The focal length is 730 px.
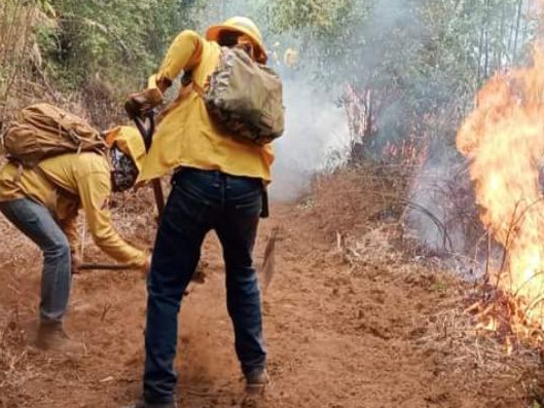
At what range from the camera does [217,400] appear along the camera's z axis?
171 inches

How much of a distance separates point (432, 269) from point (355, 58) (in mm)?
6859

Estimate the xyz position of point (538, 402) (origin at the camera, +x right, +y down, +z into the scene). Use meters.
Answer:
(1.53, 1.13, 4.18)

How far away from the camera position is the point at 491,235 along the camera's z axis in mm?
7190

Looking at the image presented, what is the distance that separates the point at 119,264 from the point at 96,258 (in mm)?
1644

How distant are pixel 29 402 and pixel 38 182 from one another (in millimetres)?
1436

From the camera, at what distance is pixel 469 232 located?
831cm

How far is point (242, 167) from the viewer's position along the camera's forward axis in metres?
3.99

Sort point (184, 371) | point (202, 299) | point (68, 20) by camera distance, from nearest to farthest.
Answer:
1. point (184, 371)
2. point (202, 299)
3. point (68, 20)

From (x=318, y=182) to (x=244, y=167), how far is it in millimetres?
9509

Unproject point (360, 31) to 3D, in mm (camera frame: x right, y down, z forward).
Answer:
(1631, -3174, 13206)

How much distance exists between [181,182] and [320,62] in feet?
36.2

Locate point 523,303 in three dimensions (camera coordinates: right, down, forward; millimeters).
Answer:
(1861, 734, 5350)

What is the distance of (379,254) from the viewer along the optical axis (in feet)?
27.4

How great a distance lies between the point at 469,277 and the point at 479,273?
0.44 feet

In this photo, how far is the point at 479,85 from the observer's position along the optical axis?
1122cm

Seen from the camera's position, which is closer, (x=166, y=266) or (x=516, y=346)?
(x=166, y=266)

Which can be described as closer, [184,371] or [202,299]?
[184,371]

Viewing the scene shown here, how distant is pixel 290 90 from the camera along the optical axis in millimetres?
19847

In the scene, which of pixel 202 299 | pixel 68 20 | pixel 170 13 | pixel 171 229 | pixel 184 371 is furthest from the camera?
pixel 170 13

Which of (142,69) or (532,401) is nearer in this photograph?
(532,401)

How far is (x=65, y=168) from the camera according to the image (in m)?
5.00

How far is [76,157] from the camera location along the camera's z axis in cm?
503
